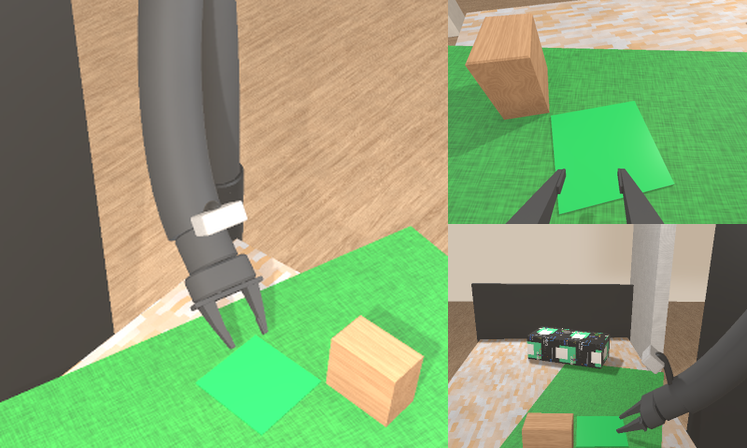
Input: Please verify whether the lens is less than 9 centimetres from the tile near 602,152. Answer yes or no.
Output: no
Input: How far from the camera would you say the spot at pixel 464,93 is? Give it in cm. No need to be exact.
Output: 24
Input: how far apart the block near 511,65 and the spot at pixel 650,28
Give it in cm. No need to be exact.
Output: 29
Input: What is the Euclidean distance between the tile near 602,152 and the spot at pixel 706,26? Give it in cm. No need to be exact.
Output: 35
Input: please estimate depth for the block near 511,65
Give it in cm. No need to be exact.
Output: 16
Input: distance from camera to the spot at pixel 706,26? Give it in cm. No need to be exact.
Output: 35
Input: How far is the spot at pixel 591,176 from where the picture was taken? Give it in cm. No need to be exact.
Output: 17
